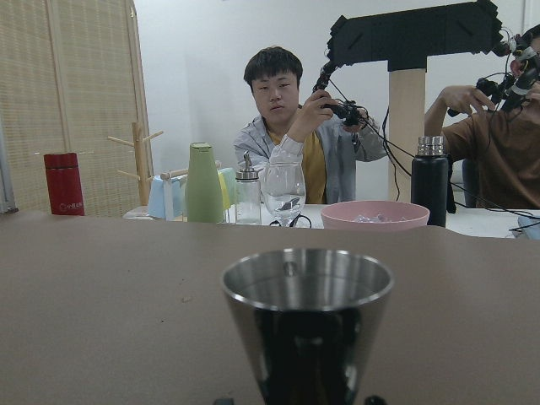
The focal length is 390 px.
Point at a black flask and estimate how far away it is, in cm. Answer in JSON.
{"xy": [430, 164], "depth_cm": 77.6}
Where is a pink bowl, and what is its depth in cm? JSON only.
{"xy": [334, 219], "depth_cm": 68.0}
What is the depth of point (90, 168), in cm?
173.9
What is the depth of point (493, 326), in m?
0.298
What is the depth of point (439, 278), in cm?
39.3
